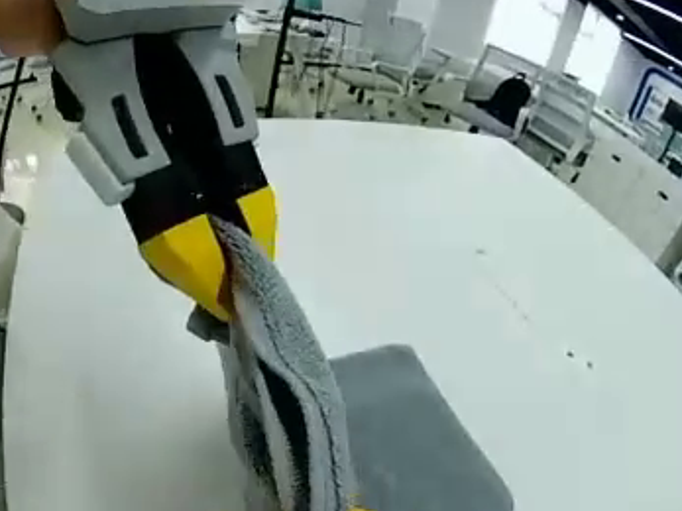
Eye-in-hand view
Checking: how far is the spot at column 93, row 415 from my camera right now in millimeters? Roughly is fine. 262 mm
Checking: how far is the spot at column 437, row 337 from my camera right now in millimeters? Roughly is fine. 421 mm
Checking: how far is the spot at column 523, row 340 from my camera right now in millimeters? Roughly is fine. 452 mm
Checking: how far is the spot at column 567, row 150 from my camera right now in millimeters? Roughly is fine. 2545 mm
